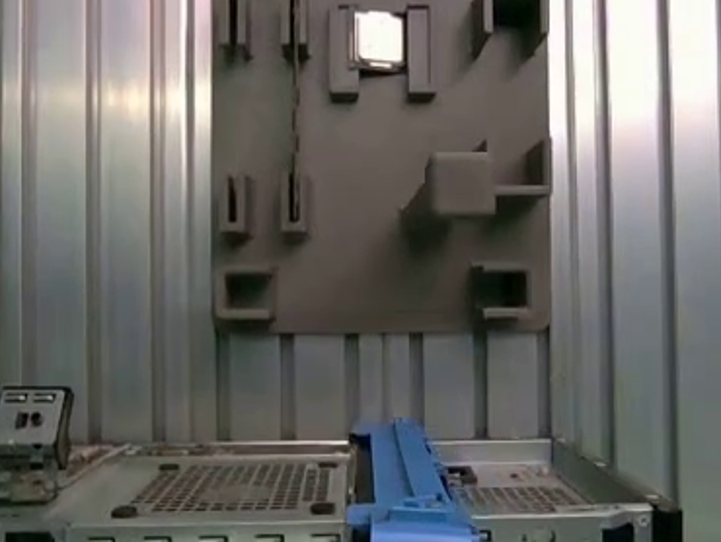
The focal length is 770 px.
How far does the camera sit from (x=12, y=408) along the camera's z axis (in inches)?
13.56

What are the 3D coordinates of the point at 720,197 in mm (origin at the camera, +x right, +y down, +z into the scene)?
(226, -46, 483)

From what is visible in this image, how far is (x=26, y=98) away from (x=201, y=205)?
0.128m

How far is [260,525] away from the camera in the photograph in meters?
0.300

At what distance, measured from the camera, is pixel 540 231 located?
473 millimetres

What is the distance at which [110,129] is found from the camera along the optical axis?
1.563ft

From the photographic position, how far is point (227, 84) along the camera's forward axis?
0.471 m

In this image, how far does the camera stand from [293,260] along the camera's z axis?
46.7 cm

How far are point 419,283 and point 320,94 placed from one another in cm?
13.0

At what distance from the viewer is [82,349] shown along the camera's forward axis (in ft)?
1.541

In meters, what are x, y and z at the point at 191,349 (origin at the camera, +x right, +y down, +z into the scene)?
(-0.103, 0.048, 0.471)

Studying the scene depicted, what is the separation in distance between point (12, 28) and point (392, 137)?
0.805ft

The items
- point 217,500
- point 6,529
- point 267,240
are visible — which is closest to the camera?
point 6,529

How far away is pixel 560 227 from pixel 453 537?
375mm

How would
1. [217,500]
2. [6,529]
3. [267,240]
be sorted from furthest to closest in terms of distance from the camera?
[267,240] > [217,500] > [6,529]

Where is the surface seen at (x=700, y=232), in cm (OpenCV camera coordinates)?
(21.3, -2.4, 48.1)

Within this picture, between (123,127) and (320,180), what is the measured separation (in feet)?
0.415

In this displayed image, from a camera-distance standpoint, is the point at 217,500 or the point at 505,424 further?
the point at 505,424

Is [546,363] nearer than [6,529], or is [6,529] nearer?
[6,529]

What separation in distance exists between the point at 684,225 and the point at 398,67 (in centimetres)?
20.4

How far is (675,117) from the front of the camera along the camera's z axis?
1.590ft

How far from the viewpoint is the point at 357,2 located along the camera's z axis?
470 mm
